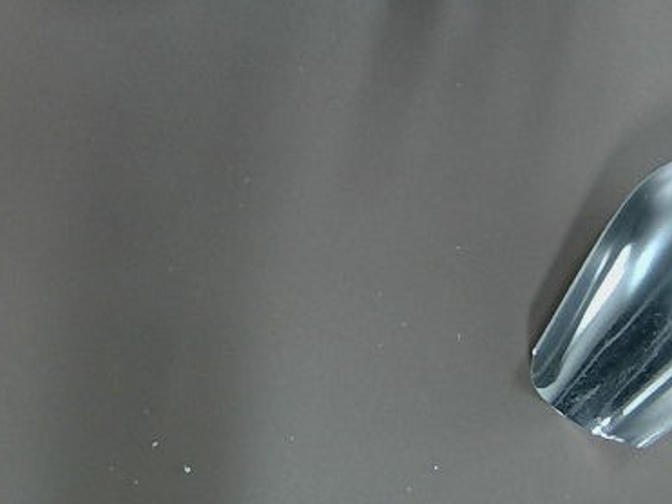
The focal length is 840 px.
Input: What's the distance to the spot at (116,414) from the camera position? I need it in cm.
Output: 39.7 centimeters
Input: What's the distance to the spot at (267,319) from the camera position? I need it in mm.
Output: 397 millimeters
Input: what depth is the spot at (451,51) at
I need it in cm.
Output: 39.6 centimeters
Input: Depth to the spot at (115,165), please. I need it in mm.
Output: 395 millimeters
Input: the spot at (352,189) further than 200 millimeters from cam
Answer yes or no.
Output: yes
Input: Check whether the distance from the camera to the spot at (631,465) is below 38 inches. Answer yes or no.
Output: yes
